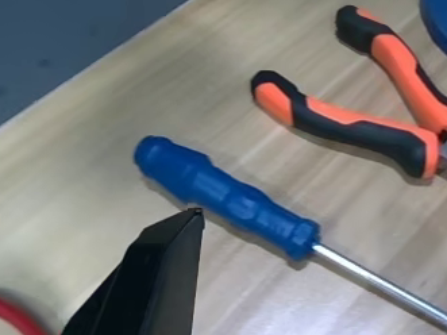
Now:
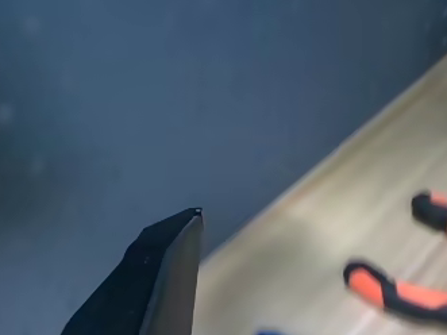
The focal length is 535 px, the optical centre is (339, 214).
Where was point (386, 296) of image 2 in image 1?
[296, 113]
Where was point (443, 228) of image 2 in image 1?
[367, 48]
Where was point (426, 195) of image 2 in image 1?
[352, 9]
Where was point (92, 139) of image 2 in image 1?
out of view
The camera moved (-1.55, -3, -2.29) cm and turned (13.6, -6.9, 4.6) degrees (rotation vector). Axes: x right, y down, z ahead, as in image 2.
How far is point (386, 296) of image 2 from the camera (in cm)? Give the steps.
Same point in image 1: (296, 113)
Lens distortion: small
Corrected for the turn = (296, 113) rotated by (-13.6, 6.9, -4.6) degrees = (358, 242)
Parallax in y = 242 - 296 = -54 px
Pixels from centre = 242 - 214 = 28 px
Depth = (focal length · move down - pixels from centre · move ahead) / parallax = (535 · (-3) - 28 · (-2.29)) / (-54) = (-1605 - (-64.12)) / (-54) = -1540.88 / (-54) = 28.5 cm
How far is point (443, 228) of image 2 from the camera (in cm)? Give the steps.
Same point in image 1: (367, 48)
Lens distortion: small
Corrected for the turn = (367, 48) rotated by (-13.6, 6.9, -4.6) degrees = (422, 175)
Parallax in y = 175 - 228 = -53 px
Pixels from centre = 175 - 214 = -39 px
Depth = (focal length · move down - pixels from centre · move ahead) / parallax = (535 · (-3) - (-39) · (-2.29)) / (-53) = (-1605 - 89.31) / (-53) = -1694.31 / (-53) = 32.0 cm
